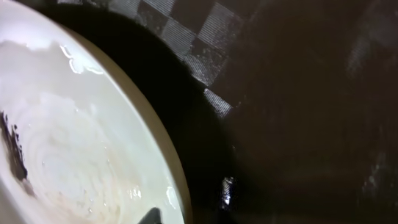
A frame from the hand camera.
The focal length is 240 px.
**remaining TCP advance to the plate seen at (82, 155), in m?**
Roughly 0.027 meters.

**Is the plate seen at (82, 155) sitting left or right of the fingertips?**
For the plate seen at (82, 155), it's left.

